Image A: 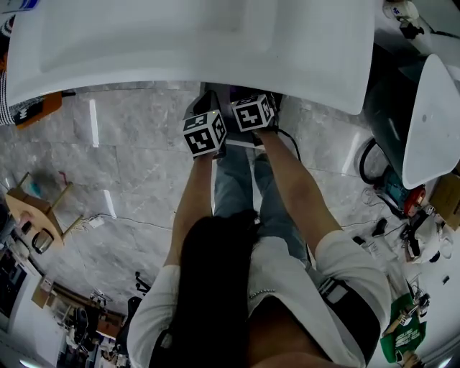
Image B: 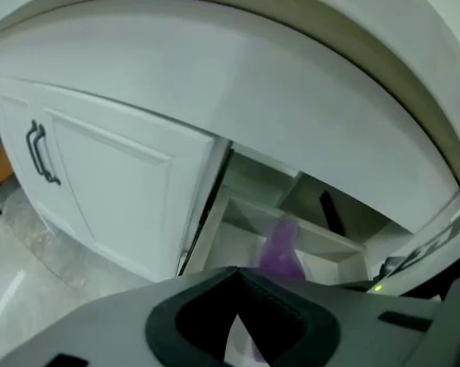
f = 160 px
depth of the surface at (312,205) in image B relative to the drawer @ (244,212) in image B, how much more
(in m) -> approx. 0.227 m
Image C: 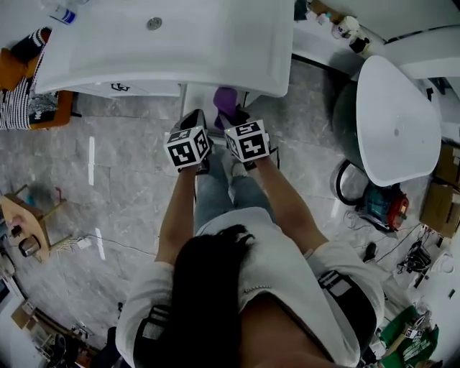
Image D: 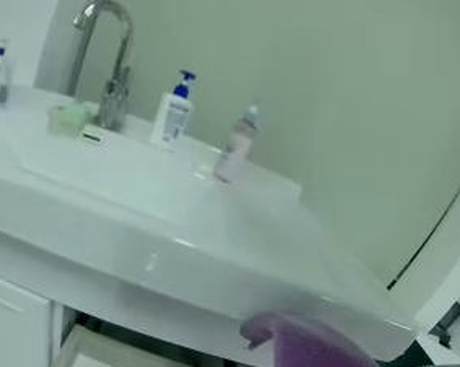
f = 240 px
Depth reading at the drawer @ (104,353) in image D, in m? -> approx. 0.246 m
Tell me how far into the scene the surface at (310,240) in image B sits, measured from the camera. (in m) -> approx. 0.206 m
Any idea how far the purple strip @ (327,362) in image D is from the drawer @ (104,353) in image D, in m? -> approx. 0.297 m
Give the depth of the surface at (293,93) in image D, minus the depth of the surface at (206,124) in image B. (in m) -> 0.673 m
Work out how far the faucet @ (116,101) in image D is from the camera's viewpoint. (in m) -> approx. 0.511 m
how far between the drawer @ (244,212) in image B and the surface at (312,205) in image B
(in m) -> approx. 0.317 m
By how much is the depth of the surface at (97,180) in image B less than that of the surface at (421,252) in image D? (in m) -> 0.792 m
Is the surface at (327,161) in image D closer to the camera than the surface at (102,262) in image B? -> no
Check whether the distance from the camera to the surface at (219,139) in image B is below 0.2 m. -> yes
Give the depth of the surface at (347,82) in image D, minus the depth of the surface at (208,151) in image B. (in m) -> 0.660 m
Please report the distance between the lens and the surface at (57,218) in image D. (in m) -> approx. 0.139 m
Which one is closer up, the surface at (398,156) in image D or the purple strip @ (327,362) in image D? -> the purple strip @ (327,362) in image D
